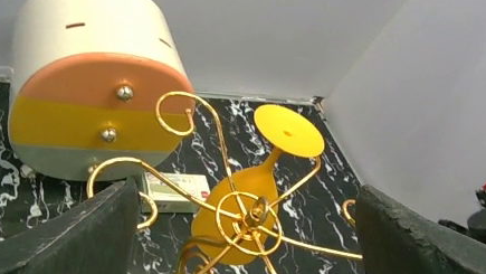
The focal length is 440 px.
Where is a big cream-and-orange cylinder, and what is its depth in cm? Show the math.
Location: (95, 56)
Opposite edges: (13, 75), (190, 85)
Size in the image = √((190 - 13)² + (85 - 75)²) = 177 px
Actual size ≈ 21.1 cm
Depth = focal length · actual size / size in the image = 440 · 21.1 / 177 = 52.5 cm
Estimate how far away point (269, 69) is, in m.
1.00
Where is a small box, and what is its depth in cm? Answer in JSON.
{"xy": [167, 199], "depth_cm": 66.8}
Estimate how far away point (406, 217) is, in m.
0.11
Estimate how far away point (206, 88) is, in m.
0.96
